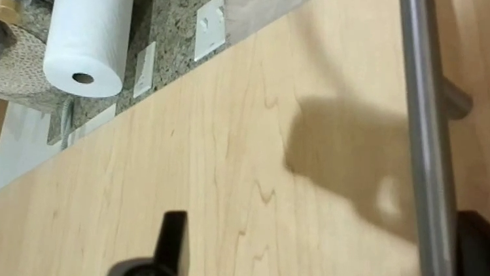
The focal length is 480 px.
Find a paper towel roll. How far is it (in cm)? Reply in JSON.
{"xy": [84, 63], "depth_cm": 91.5}
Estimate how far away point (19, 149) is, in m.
1.741
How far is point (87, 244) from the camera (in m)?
0.376
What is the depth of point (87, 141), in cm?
43.4
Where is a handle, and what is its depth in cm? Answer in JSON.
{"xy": [439, 101], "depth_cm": 14.9}
